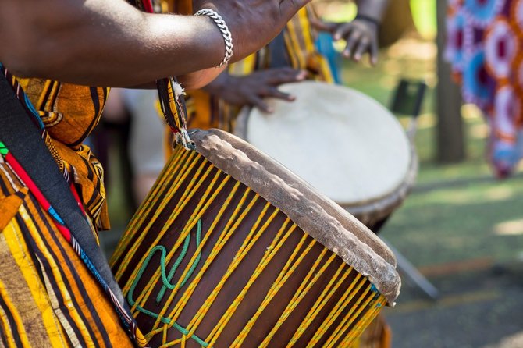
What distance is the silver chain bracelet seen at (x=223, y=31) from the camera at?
I'd say 1.342 meters.
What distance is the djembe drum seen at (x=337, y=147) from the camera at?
I'd say 1.972 meters.
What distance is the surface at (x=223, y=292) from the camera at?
I'd say 1.434 meters.
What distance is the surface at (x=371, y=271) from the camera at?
I'd say 1.446 meters.
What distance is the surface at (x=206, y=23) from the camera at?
I'd say 1.336 meters.
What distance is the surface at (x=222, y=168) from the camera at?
I'd say 1.454 meters.
